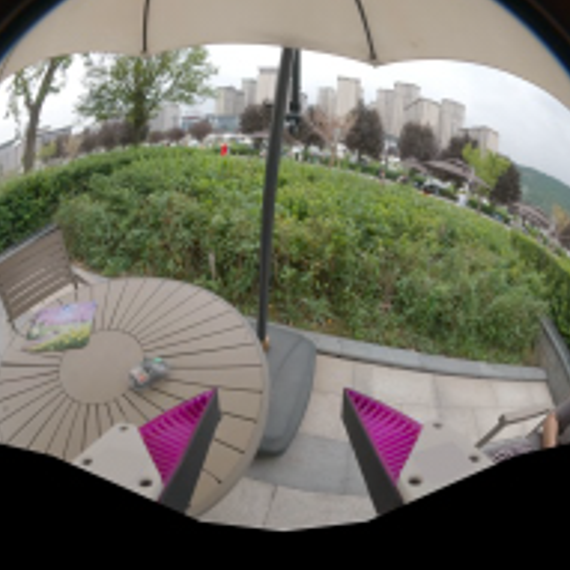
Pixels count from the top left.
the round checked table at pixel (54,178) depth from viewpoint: not in the image
the spot at pixel (302,356) z distance from camera: 1.573 meters
